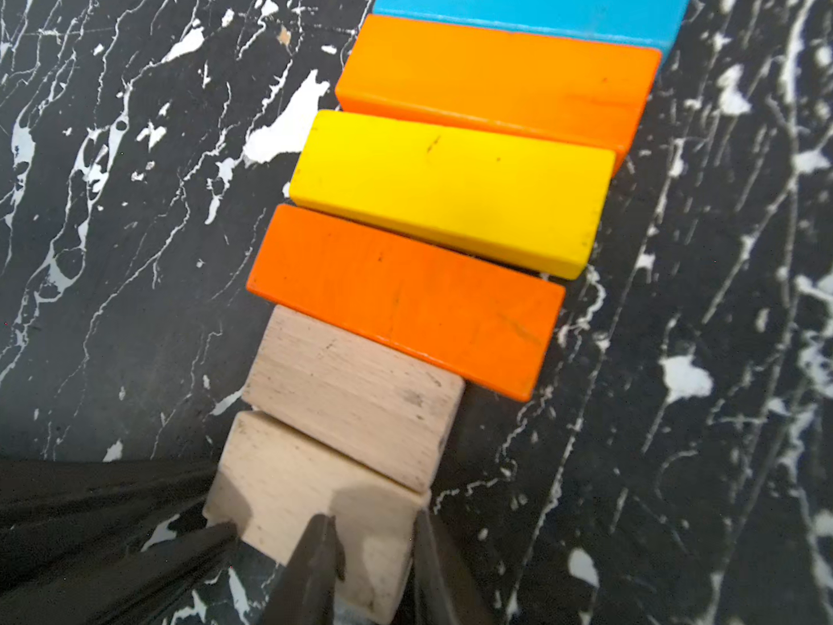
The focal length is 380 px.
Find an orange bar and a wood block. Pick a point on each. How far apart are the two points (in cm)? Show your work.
Orange bar: pixel (452, 308), depth ≈ 9.8 cm
Wood block: pixel (501, 197), depth ≈ 9.9 cm
Offset in the image plane ≈ 3.0 cm
Depth offset = 9.9 − 9.8 = 0.1 cm
Total distance = √(offset in the image plane² + depth offset²) = √(3.0² + 0.1²) = 3.0 cm
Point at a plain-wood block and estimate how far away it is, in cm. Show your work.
Location: (361, 397)
Edges: (254, 360), (446, 437)
Size in pixels = √((446 − 254)² + (437 − 360)²) = 207 px
Physical size ≈ 5.7 cm
Depth = focal length × physical size / size in pixels = 380 × 5.7 / 207 = 10.5 cm
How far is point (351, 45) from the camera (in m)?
0.15
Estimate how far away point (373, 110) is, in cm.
11.9
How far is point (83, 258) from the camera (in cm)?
16.4
